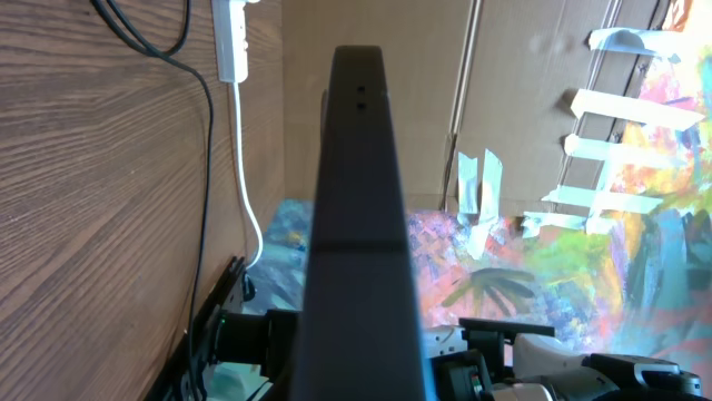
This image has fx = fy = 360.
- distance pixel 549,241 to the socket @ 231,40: 0.955 metres.
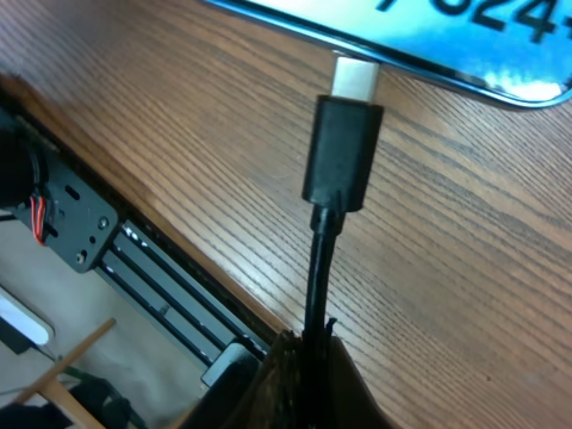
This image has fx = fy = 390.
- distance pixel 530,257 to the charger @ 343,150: 0.234 metres.
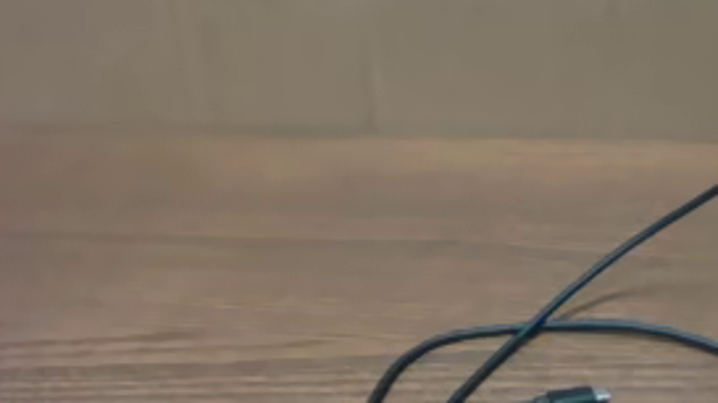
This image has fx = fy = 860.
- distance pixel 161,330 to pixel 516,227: 0.205 metres.
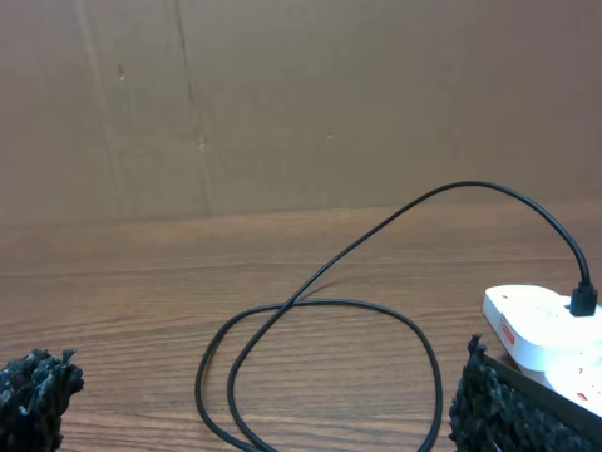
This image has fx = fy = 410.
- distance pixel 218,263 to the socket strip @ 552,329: 0.355 metres.
